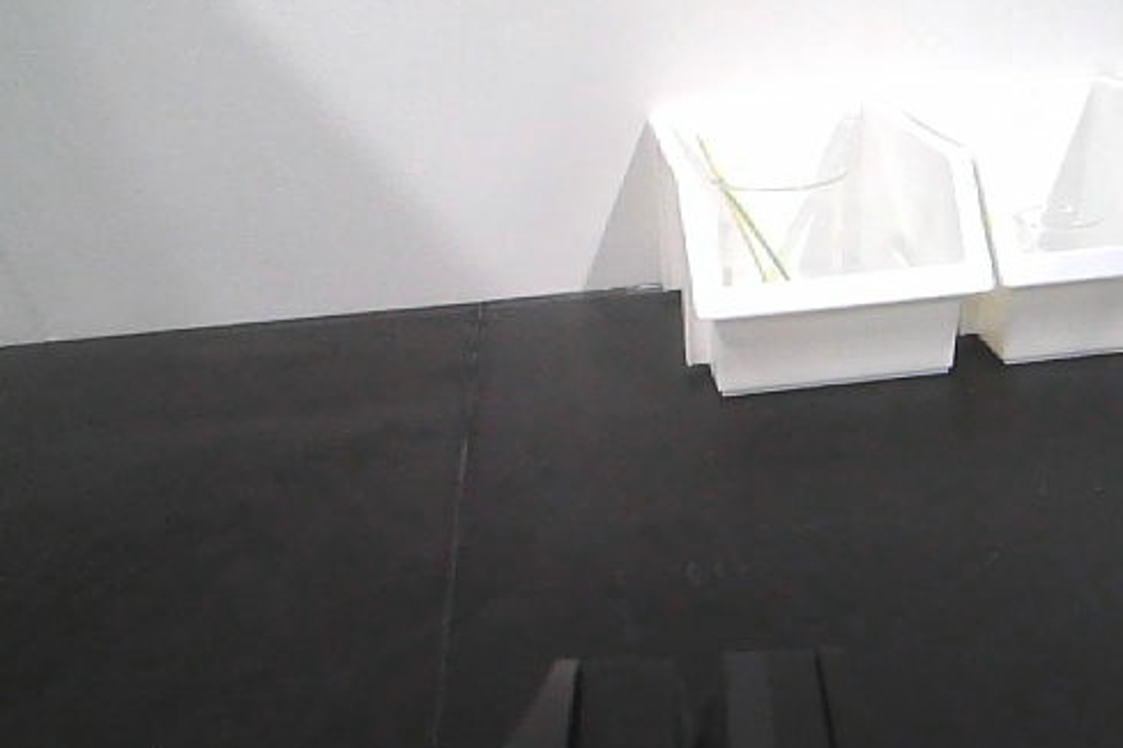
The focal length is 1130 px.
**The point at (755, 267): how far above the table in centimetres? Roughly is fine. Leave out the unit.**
5

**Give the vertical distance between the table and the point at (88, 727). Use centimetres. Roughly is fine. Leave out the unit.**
0

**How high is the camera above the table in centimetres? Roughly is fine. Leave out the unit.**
26

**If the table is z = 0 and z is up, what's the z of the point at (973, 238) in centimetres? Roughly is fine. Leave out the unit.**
8

